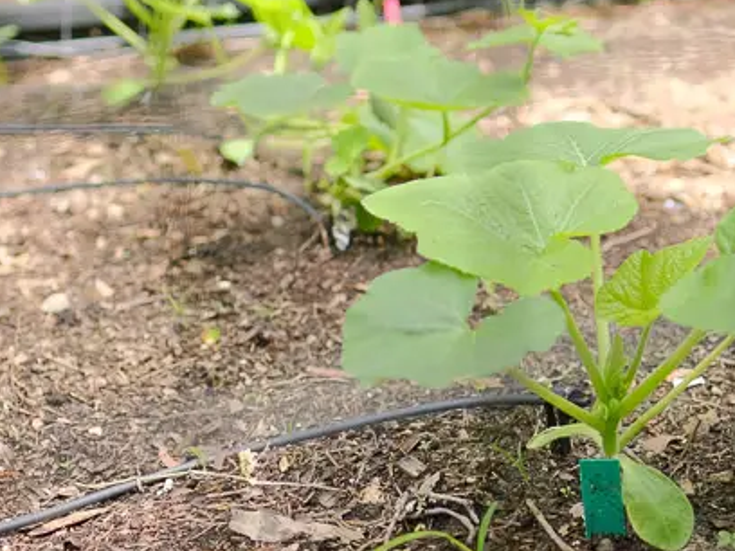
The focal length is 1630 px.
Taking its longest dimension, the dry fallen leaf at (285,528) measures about 7 centimeters.
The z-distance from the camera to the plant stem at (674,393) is 81 centimeters.
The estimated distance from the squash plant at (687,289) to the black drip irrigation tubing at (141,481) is 34 centimeters.
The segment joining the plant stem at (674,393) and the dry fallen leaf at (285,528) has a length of 22 centimeters.
